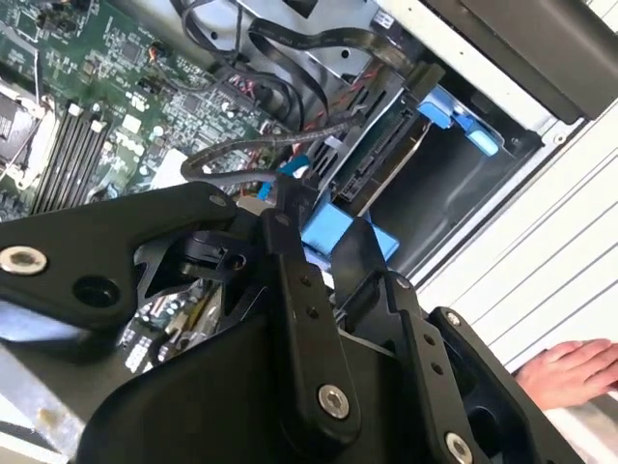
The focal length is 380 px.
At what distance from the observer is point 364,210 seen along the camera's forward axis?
0.208 metres

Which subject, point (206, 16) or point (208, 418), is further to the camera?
point (206, 16)

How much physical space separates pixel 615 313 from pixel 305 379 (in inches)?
19.53

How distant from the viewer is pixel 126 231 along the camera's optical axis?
83 mm

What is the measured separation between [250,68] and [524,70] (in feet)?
0.673

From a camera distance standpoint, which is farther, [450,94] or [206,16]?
[206,16]

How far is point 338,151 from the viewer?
9.64 inches

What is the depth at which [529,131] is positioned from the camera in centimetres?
17.7

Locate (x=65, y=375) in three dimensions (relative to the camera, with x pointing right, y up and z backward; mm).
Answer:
(-40, -24, -63)

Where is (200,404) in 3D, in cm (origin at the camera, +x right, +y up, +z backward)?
(-1.8, -2.9, -6.3)

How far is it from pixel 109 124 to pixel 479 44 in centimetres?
30.0

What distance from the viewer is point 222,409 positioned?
2.52 inches

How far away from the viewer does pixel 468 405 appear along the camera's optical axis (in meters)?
0.100

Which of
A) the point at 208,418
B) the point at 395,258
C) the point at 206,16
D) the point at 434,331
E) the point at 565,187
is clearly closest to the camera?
the point at 208,418

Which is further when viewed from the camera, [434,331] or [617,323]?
[617,323]

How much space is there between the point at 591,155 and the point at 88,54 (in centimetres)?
43.8

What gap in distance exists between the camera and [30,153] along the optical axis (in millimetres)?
346

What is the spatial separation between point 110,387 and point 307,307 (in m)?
0.040

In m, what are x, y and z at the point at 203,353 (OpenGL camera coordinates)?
(-0.020, -0.023, -0.072)

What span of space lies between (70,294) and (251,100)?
27.4 cm

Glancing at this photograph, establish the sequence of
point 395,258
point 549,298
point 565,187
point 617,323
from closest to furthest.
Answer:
1. point 395,258
2. point 565,187
3. point 549,298
4. point 617,323

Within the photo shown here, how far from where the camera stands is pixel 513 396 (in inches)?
3.60

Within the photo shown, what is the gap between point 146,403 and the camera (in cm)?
5.9
